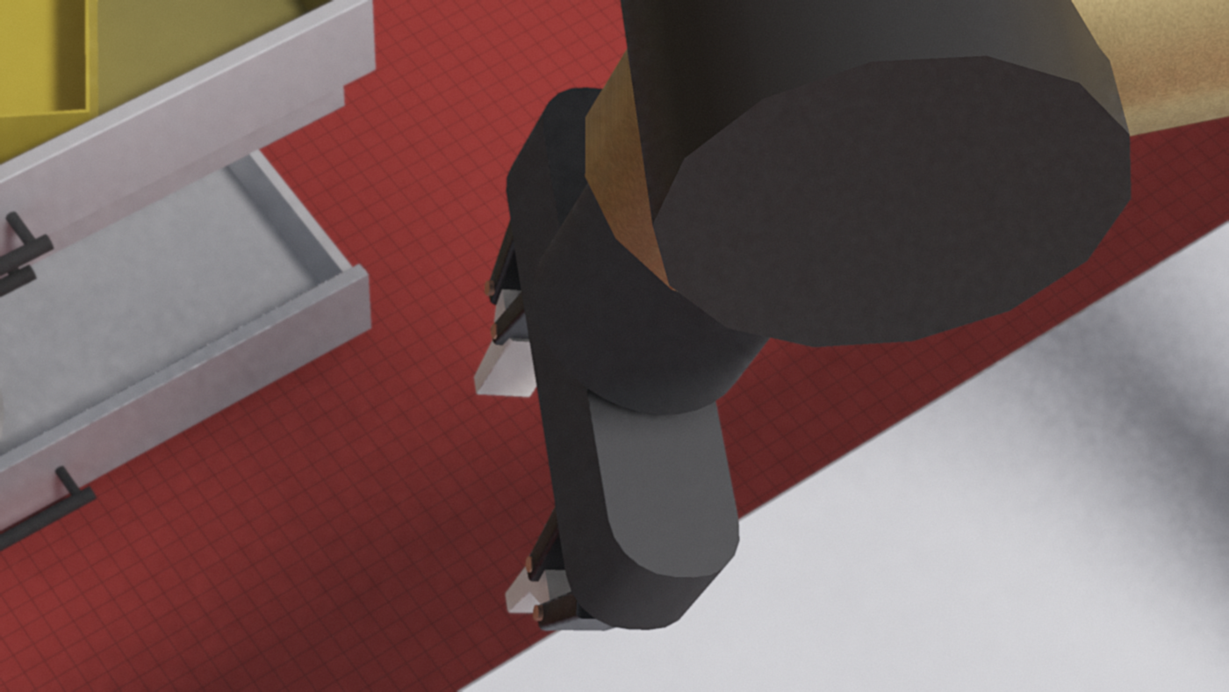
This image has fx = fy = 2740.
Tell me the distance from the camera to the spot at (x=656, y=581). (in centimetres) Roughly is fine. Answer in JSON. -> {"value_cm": 70}
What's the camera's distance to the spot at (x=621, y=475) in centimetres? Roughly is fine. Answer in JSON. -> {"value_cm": 71}
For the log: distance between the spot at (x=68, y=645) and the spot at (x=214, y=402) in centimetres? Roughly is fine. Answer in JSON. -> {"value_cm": 21}
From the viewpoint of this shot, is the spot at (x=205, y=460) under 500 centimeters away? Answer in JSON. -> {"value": true}
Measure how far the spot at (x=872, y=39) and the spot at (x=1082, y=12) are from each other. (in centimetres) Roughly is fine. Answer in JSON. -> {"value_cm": 6}
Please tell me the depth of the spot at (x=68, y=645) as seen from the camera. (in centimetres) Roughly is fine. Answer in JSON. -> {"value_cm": 194}
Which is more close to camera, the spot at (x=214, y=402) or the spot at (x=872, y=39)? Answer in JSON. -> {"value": "spot at (x=872, y=39)"}
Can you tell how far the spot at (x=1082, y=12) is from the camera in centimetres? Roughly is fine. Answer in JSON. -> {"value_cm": 59}
